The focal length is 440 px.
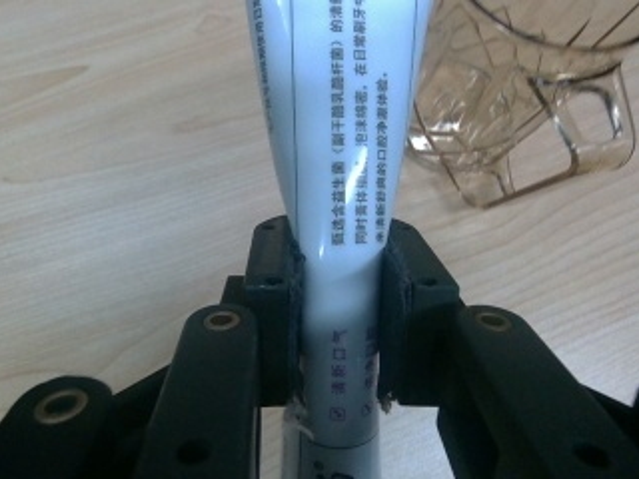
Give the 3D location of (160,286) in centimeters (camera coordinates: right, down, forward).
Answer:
(-7.7, 2.3, 20.5)

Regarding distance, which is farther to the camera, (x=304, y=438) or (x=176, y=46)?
(x=176, y=46)

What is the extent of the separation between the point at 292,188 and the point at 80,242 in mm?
164

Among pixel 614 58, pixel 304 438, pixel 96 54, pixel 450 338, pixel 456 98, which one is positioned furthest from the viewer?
pixel 96 54

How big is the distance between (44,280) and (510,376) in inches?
8.32

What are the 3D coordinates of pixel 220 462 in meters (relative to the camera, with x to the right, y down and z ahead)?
(-0.011, 0.025, 0.047)

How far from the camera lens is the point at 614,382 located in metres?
0.212

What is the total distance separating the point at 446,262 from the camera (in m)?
0.219

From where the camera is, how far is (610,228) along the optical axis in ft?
0.758

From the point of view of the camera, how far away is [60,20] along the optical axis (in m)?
0.236

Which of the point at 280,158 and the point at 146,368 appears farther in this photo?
the point at 146,368

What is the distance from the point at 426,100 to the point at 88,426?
0.190 metres

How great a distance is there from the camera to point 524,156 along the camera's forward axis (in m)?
0.236

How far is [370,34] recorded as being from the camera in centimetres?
7.7

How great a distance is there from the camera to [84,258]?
20.5 cm

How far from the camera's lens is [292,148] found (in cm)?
8.4

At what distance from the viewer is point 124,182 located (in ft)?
0.708

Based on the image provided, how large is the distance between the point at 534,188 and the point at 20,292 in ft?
0.754

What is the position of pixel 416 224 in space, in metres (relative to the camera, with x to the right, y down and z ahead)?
(0.048, -0.008, 0.223)

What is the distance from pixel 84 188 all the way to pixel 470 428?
0.690 feet

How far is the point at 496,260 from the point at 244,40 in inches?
7.08

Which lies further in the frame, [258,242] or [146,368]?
[146,368]

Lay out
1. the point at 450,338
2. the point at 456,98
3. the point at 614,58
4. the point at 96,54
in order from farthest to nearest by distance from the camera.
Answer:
the point at 96,54, the point at 456,98, the point at 614,58, the point at 450,338
